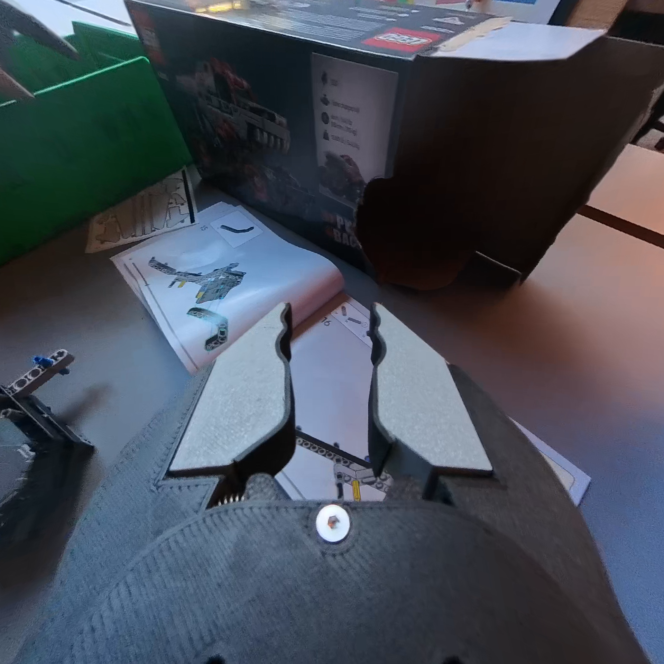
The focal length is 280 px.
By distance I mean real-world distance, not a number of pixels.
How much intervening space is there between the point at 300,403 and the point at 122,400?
124 millimetres

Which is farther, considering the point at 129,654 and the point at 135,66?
the point at 135,66

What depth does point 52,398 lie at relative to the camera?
19.6 cm

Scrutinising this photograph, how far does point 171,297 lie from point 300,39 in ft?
0.60

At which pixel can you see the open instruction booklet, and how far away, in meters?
(230, 273), 0.234 meters

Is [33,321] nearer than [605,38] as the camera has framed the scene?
No

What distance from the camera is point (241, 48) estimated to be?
6.86 inches

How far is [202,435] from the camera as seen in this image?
2.73 inches

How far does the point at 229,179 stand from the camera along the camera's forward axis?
0.29m

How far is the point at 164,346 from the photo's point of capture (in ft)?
0.70

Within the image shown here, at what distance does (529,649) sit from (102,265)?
35.0cm

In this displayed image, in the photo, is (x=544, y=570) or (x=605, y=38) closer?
(x=544, y=570)

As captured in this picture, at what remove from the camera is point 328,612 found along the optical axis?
0.132 ft

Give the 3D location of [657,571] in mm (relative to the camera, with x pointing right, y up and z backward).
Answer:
(159, -117, -136)

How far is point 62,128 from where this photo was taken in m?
0.24

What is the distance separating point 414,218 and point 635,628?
26.4cm

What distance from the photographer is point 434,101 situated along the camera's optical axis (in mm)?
136

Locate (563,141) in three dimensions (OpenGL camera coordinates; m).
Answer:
(0.132, 0.108, -0.158)
